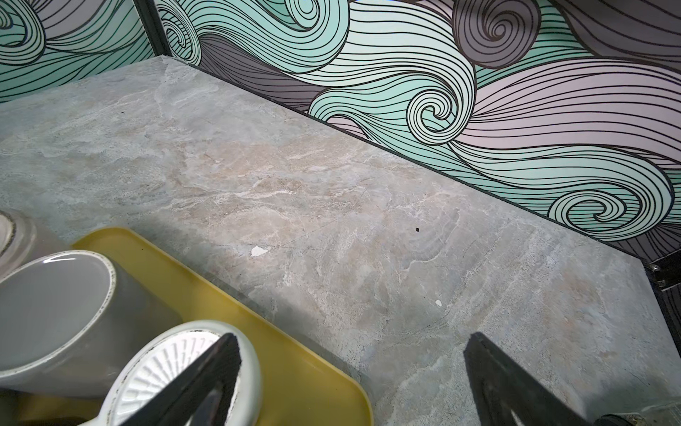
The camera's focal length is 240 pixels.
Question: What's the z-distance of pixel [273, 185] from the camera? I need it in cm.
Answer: 39.9 centimeters.

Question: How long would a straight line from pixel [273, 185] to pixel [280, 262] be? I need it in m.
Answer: 0.136 meters.

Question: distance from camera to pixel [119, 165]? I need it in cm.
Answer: 37.8 centimeters.

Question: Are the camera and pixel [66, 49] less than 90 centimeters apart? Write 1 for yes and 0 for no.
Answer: 1

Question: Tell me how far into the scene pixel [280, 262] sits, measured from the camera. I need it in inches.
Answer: 12.4 inches.

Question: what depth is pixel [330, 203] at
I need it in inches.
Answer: 15.5 inches.

